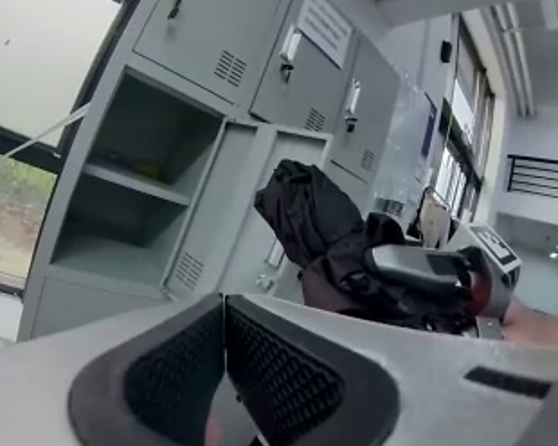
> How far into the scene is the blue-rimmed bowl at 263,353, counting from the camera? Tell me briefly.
I don't see any blue-rimmed bowl in this image.
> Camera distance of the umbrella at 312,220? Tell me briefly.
I'd estimate 0.249 metres.
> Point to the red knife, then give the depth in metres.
I can't tell, because I don't see any red knife.
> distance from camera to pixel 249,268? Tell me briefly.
About 0.489 metres.
